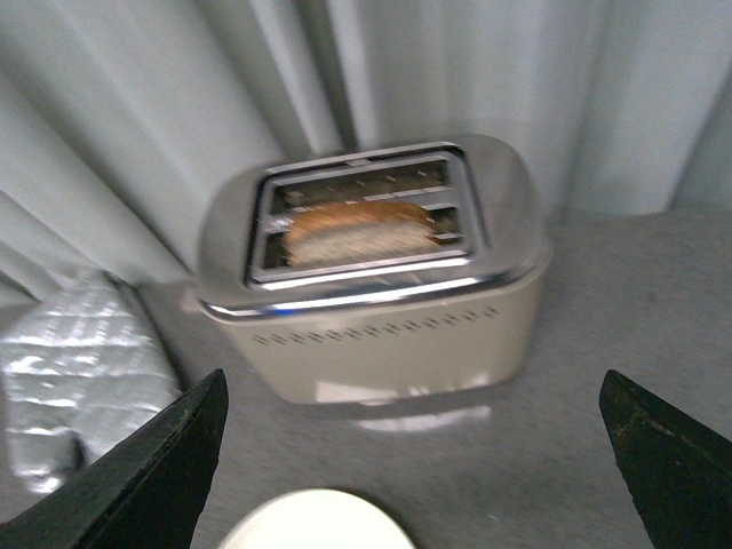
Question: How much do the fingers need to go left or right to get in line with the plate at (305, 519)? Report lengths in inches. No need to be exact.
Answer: Left 2 in.

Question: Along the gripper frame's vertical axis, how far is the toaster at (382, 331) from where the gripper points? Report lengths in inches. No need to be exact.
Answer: Down 5 in.

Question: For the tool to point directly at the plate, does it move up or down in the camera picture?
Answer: Down.

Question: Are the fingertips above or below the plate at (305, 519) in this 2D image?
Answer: Above.

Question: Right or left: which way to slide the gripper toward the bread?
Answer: Left.

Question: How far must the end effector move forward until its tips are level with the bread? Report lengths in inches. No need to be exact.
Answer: 7 in.

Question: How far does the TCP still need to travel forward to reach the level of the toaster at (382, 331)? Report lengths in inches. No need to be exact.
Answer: 7 in.

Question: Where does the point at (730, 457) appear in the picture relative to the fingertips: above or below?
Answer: Below.

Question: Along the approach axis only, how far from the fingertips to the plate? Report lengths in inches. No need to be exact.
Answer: 6 in.

